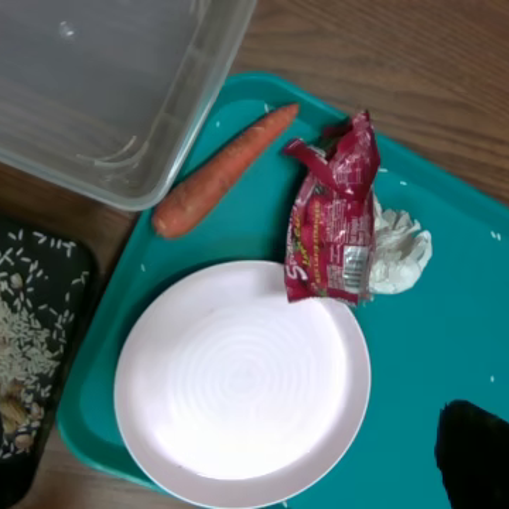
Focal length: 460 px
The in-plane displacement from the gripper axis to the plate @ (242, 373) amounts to 1.7 cm right and 15.5 cm down.
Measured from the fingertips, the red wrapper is 23.8 cm away.
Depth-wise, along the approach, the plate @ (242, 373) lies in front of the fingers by 19.6 cm.
